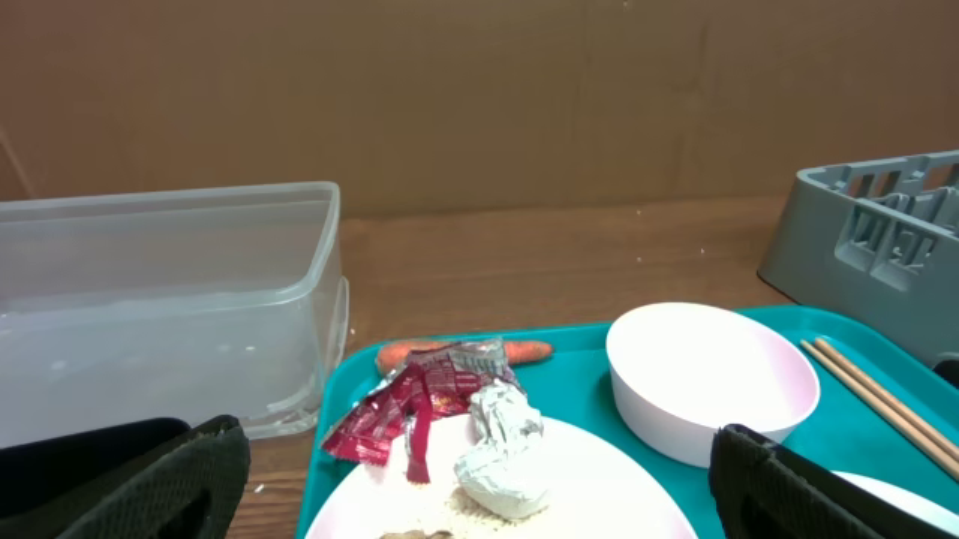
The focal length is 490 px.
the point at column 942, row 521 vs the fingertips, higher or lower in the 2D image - lower
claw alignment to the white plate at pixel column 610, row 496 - right by 6.9 centimeters, down by 14.7 centimeters
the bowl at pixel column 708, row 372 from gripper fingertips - 29.1 centimeters
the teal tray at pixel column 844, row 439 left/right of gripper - right
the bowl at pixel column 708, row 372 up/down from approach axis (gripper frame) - down by 13.8 centimeters
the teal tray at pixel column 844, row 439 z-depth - 29.5 centimeters
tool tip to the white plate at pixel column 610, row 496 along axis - 10.7 centimeters
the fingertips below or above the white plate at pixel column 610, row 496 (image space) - above
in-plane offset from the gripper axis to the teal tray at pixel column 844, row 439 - right by 22.3 centimeters, down by 15.0 centimeters
